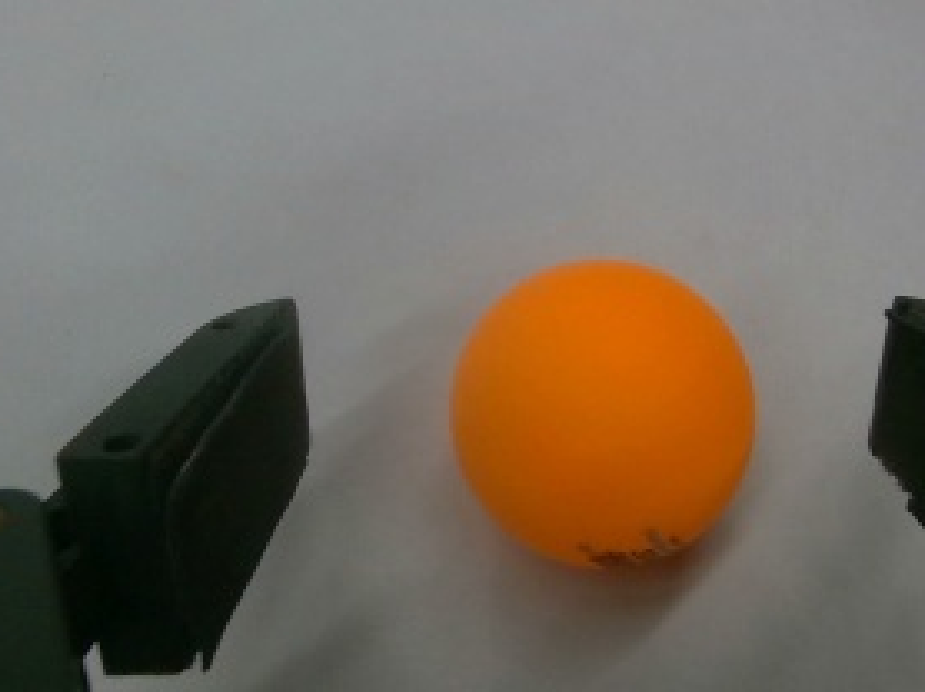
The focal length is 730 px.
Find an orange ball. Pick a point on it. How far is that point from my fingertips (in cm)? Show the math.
Where the fingertips would meet: pixel (578, 341), depth ≈ 11.4 cm
Orange ball: pixel (600, 384), depth ≈ 8.2 cm
Forward = object depth - fingertip depth = 8.2 - 11.4 = -3.2 cm
Right of the fingertips ≈ 0.0 cm
Down from the fingertips ≈ 0.3 cm
Distance = √(forward² + right² + down²) = √((-3.2)² + 0.0² + 0.3²) = 3.2 cm
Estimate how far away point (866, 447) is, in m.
0.121
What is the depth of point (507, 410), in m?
0.085
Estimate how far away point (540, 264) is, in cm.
13.5
